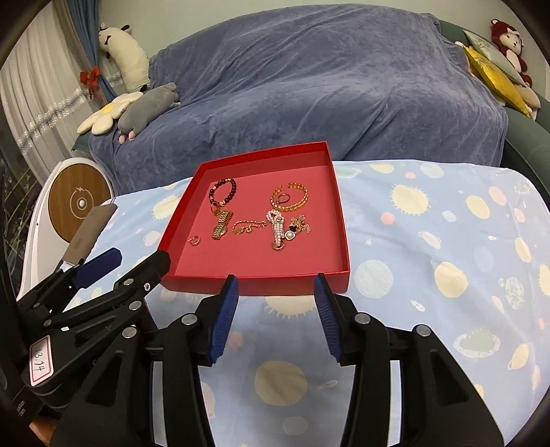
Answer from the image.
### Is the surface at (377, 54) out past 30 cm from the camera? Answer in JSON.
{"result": true}

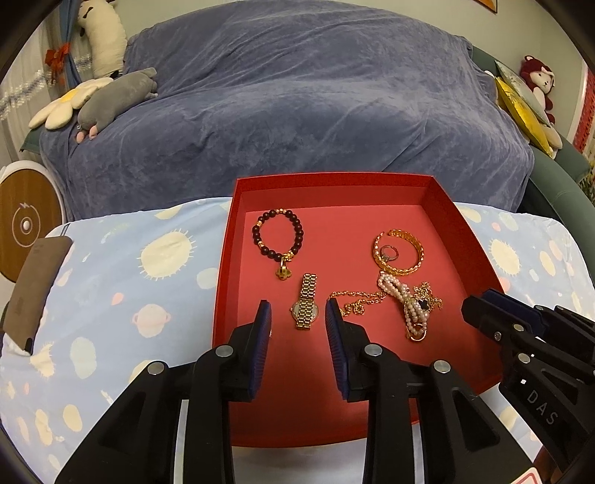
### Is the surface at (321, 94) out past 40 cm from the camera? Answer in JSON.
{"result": true}

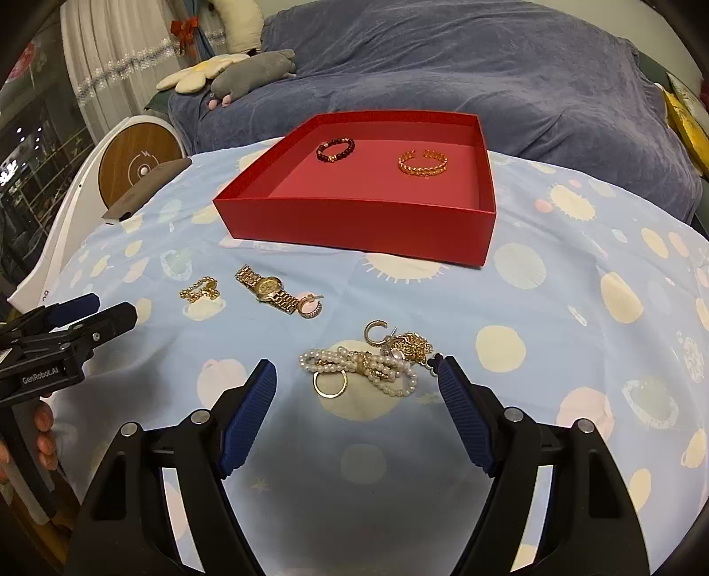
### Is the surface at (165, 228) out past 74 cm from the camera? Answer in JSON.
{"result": false}

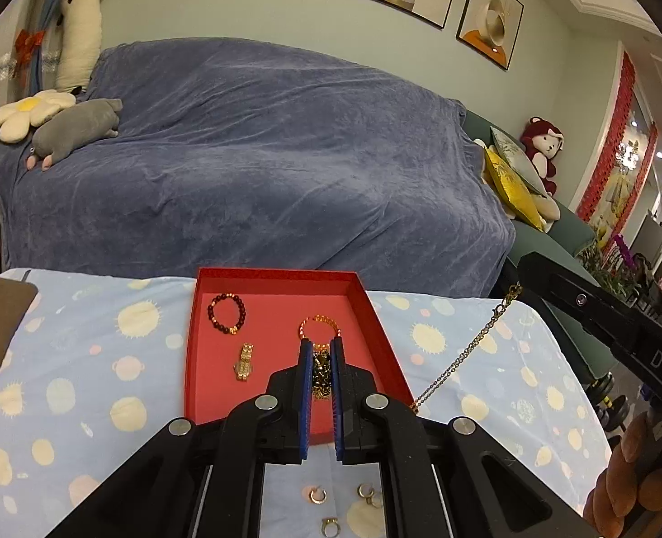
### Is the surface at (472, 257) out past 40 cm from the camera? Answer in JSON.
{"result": true}

